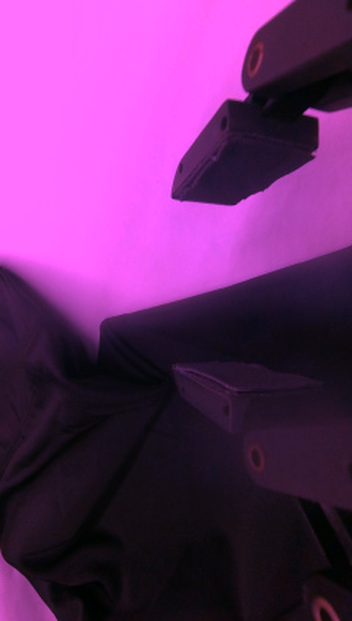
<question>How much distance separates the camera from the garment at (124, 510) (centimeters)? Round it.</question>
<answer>18 centimetres</answer>
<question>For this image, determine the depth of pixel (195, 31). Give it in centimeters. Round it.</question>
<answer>13 centimetres</answer>
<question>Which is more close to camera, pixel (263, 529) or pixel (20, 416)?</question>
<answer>Pixel (263, 529)</answer>
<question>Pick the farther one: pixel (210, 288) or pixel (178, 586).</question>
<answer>Pixel (178, 586)</answer>
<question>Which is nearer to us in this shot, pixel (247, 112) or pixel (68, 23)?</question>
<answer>Pixel (247, 112)</answer>
